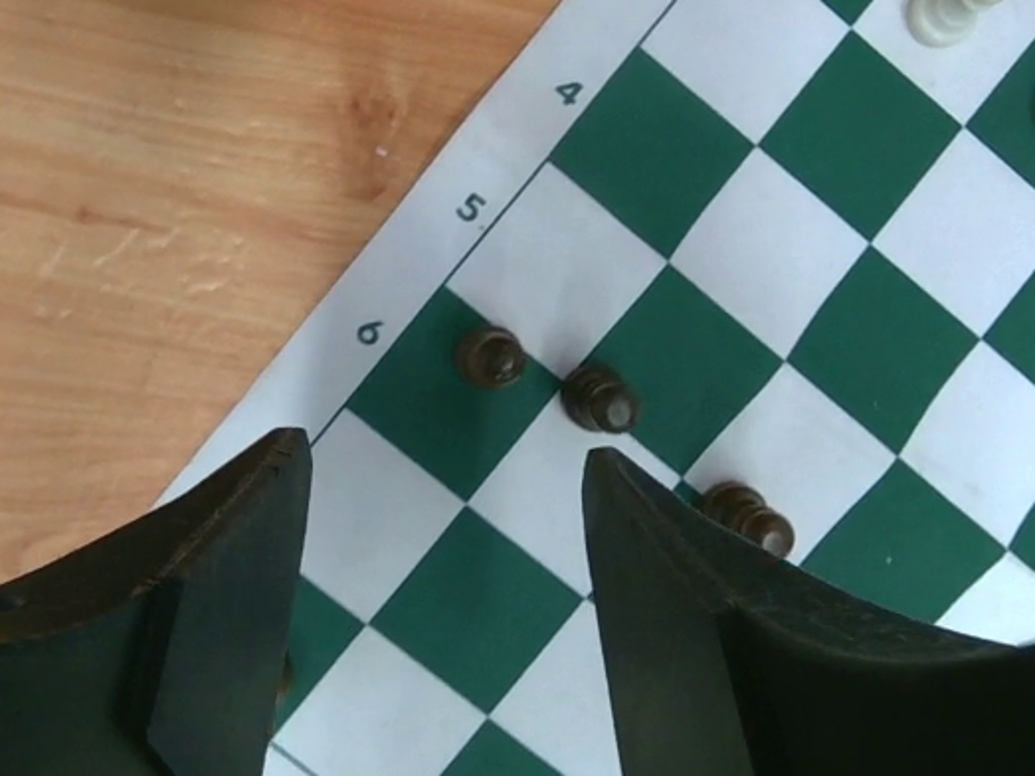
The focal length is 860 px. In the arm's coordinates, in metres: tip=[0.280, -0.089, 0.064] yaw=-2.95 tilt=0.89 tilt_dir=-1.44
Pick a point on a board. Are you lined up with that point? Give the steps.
Board: at (881, 335)
Spot straight below the gripper: (428, 435)
Gap right in the image ≈ 0.110 m
Gap up in the image ≈ 0.026 m
Image right, in the arm's axes = (cos(yaw), sin(yaw)) = (cos(-2.95), sin(-2.95)) = (-0.982, -0.190)
Image up, in the arm's axes = (-sin(yaw), cos(yaw)) = (0.190, -0.982)
Move = gap right · image right + gap up · image up = 0.110 · (-0.982, -0.190) + 0.026 · (0.190, -0.982) = (-0.103, -0.046) m
New position = tip + move = (0.280, -0.089) + (-0.103, -0.046) = (0.177, -0.135) m
Distance to move = √((-0.103)² + (-0.046)²) = 0.113 m
Lined up (within 0.02 m)? 0.113 ≥ 0.02, so no
